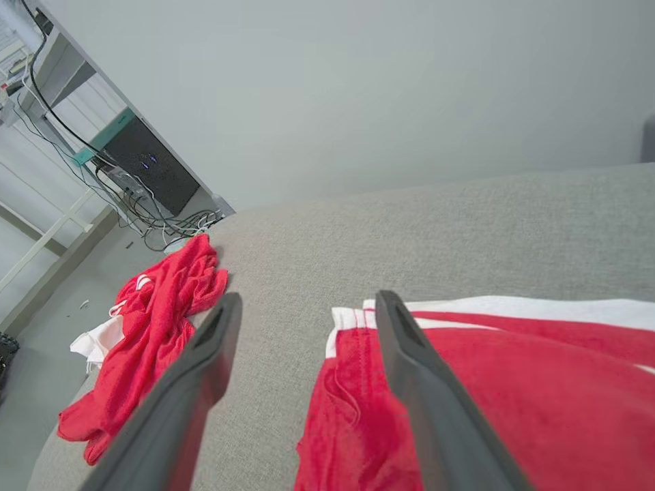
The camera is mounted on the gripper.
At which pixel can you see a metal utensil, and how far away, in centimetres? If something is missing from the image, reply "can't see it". can't see it
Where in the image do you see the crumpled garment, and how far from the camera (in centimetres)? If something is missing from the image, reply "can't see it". (160, 334), 32 cm
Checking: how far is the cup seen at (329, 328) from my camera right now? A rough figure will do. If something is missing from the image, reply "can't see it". can't see it
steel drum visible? Nope
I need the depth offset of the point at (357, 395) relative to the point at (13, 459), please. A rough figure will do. Roughly -75 cm
